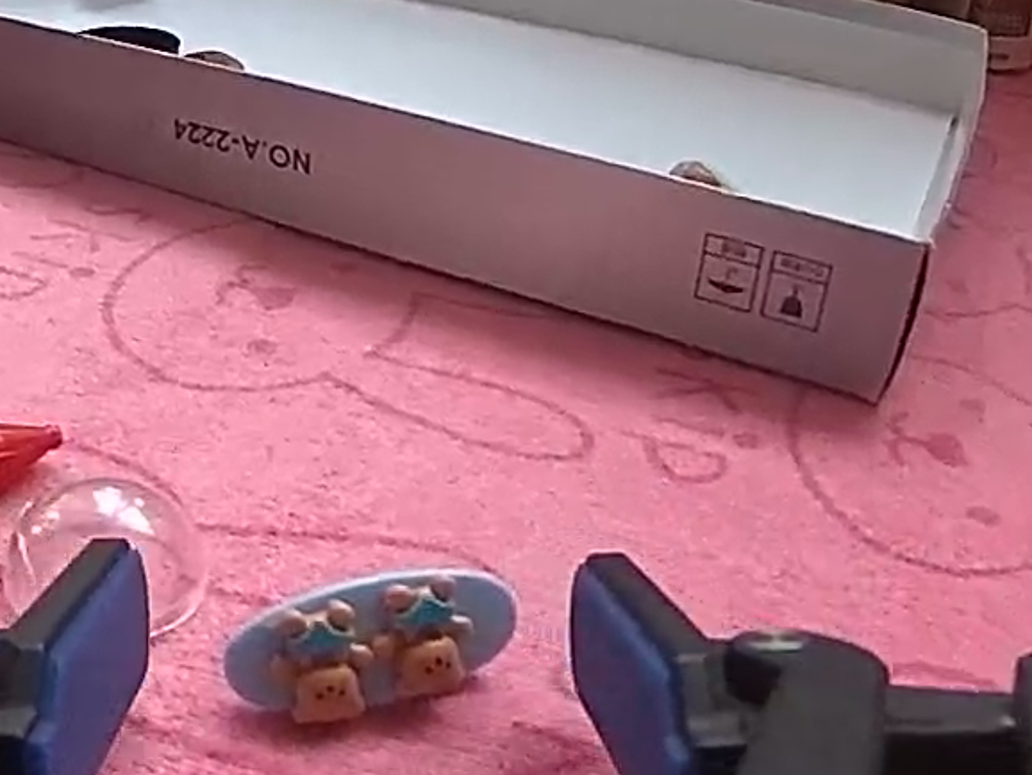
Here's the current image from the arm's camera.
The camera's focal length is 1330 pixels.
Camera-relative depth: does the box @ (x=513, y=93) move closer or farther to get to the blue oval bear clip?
closer
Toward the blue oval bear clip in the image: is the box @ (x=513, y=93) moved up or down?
down
